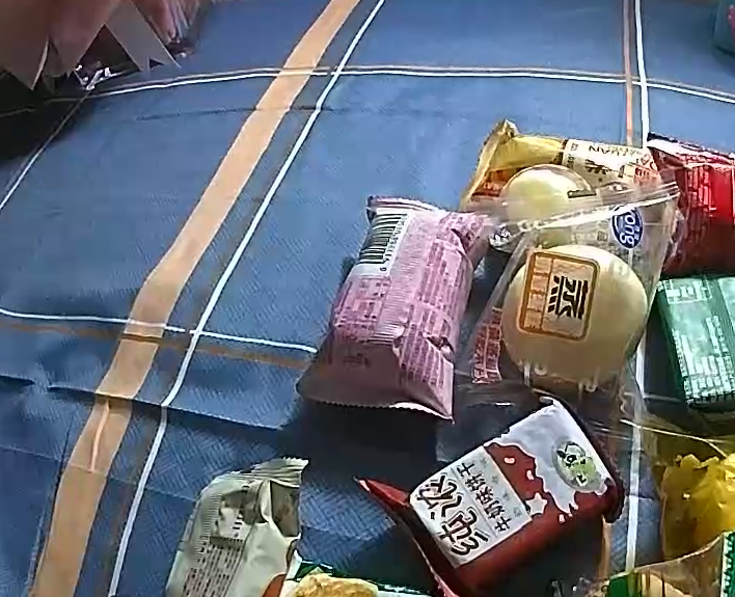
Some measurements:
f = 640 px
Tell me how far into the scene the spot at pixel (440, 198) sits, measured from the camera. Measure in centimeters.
33 centimeters
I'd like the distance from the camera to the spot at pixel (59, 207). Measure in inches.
16 inches
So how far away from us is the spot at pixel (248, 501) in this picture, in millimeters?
209 millimeters
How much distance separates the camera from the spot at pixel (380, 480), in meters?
0.24 meters
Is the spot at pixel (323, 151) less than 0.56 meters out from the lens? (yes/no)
yes
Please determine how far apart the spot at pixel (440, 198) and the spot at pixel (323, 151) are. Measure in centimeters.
9 centimeters
